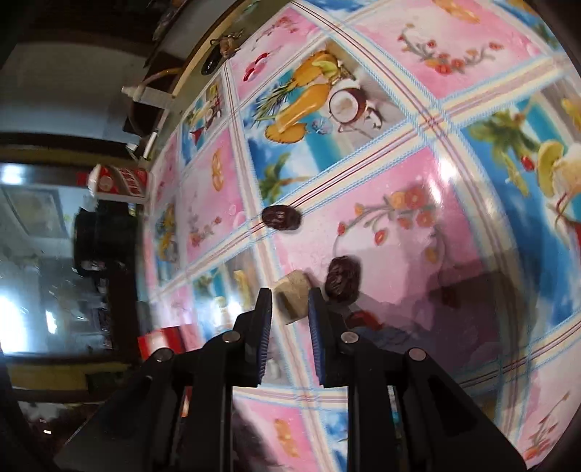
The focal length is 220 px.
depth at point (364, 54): 12 centimetres
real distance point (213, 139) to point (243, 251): 15 centimetres
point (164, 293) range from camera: 33 centimetres
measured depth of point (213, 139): 25 centimetres
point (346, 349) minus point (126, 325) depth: -93 centimetres
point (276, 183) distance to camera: 17 centimetres
